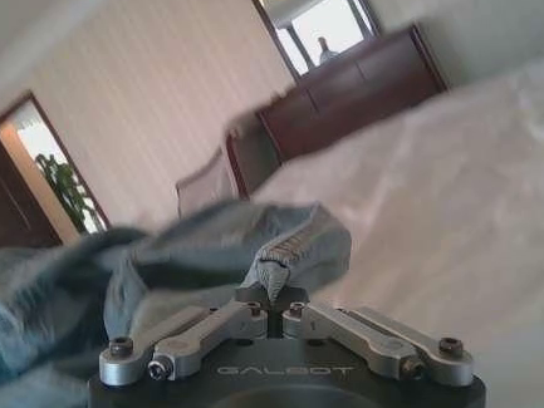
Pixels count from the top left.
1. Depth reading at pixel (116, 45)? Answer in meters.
4.02 metres
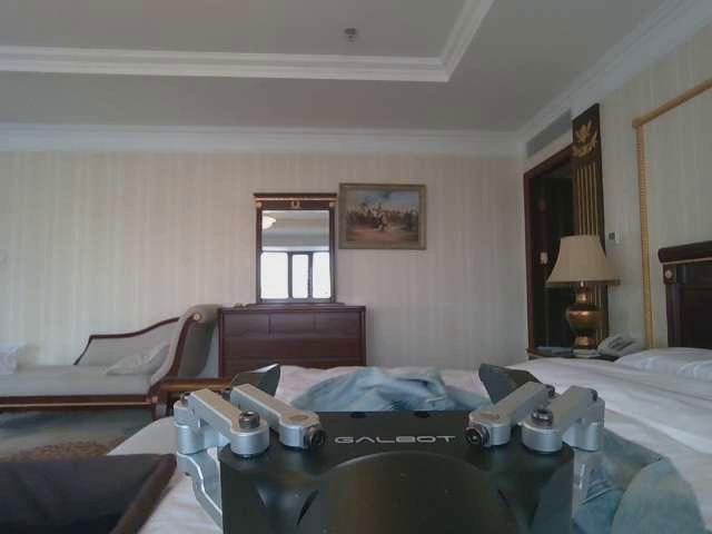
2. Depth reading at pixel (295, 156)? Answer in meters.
4.01 metres
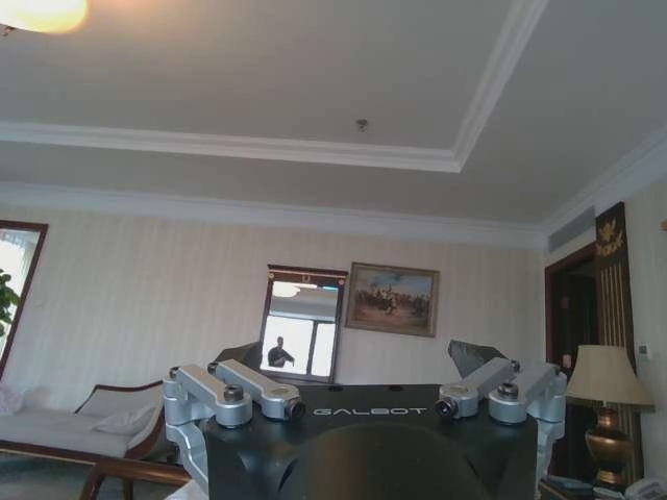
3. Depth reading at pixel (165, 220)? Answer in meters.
4.03 metres
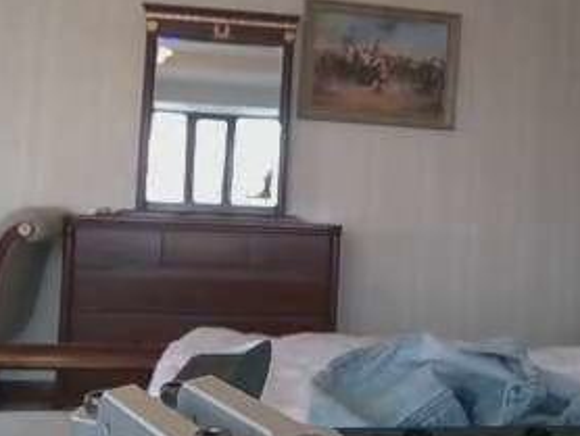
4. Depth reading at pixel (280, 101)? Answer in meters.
4.07 metres
